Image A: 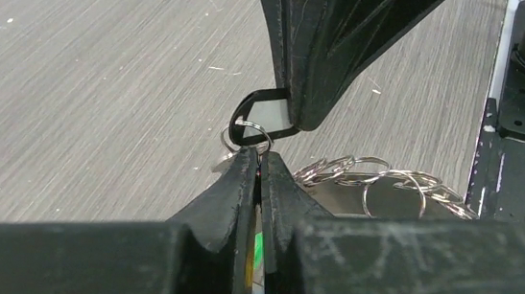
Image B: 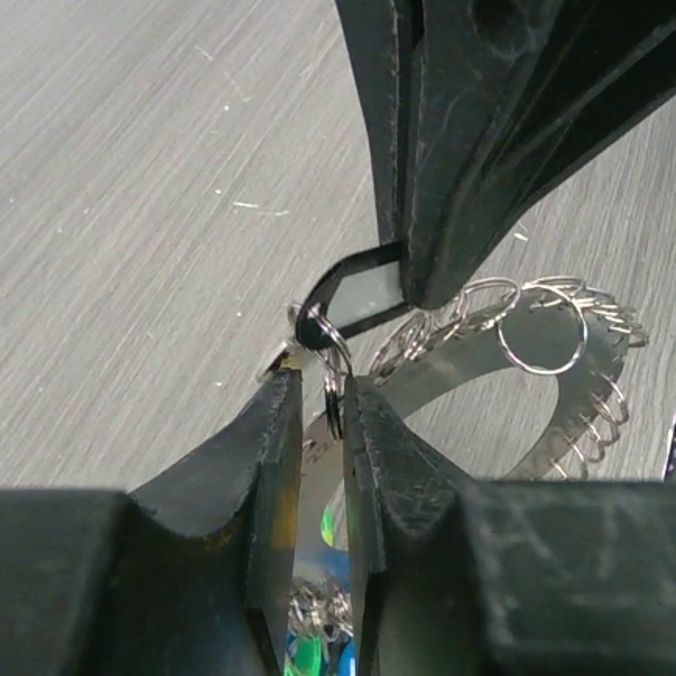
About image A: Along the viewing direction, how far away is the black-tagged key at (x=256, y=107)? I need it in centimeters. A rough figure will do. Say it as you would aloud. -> Fourteen centimetres
